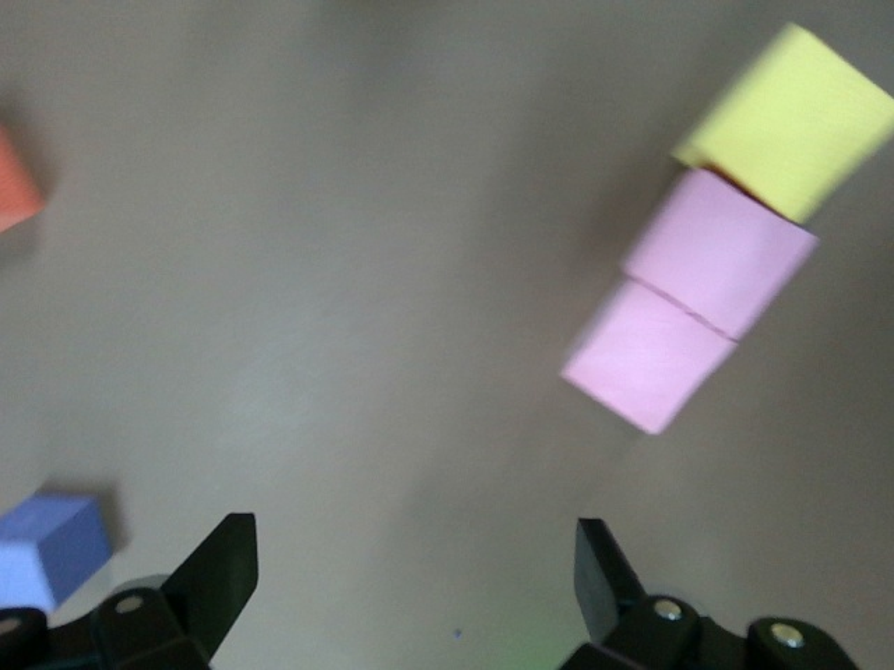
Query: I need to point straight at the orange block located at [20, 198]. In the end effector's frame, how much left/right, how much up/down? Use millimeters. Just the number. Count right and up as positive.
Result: (-285, 141)
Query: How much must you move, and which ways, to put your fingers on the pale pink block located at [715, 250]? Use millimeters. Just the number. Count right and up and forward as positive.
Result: (137, 97, 102)
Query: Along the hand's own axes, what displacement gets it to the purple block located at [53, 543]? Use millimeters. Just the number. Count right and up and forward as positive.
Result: (-294, -114, 237)
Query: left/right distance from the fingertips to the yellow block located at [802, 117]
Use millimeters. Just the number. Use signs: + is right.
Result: 165
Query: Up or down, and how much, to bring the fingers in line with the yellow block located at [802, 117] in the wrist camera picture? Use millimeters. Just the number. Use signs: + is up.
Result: 154
